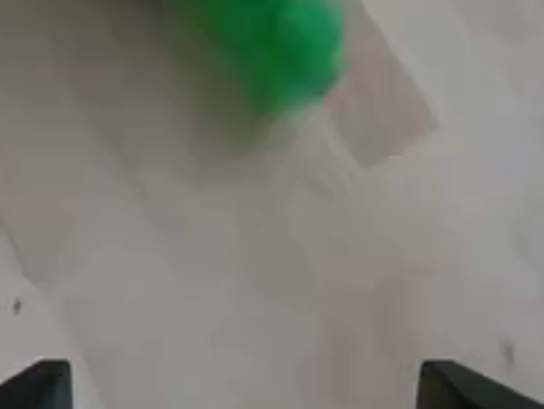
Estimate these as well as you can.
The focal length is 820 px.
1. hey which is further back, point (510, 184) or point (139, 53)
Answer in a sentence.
Point (510, 184) is the farther one.
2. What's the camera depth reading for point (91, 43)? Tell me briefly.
0.309 m from the camera.
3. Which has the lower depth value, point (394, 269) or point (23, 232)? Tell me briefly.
Point (23, 232), it seems.
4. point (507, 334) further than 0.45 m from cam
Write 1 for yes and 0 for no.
0
